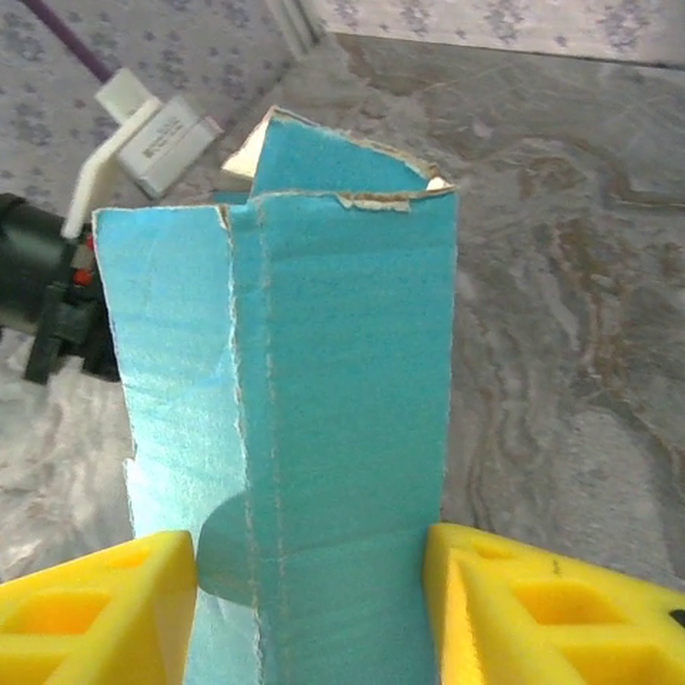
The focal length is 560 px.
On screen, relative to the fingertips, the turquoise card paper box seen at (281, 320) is higher.
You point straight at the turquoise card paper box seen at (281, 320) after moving 0.4 cm to the left and 4.2 cm up.
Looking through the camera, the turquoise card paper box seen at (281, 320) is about 7.6 cm away.
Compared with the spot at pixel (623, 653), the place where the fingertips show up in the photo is higher.
